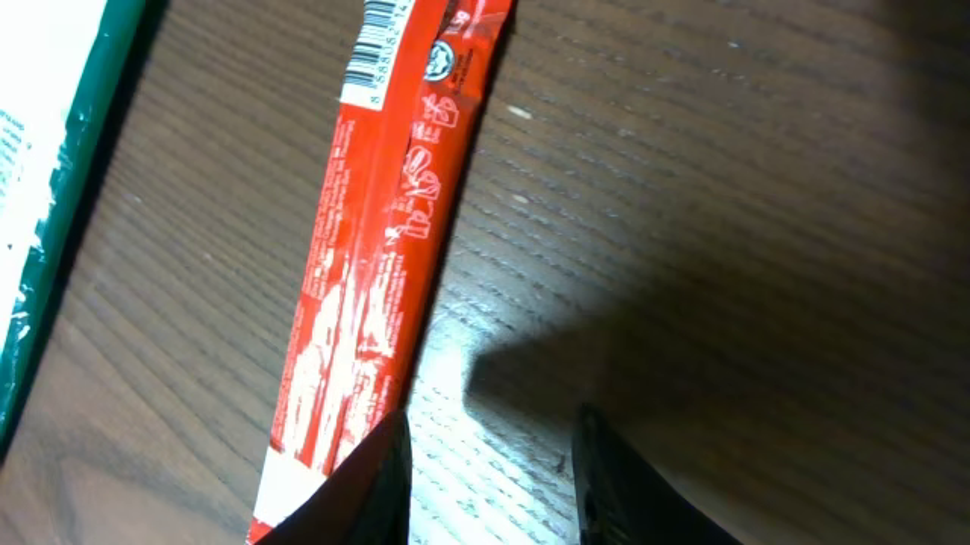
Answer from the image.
From the spot where the gripper fingertips meet, where is the barcode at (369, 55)? I want three numbers in m, along the camera axes x right, y down, z forward.
(-0.023, -0.080, 0.008)

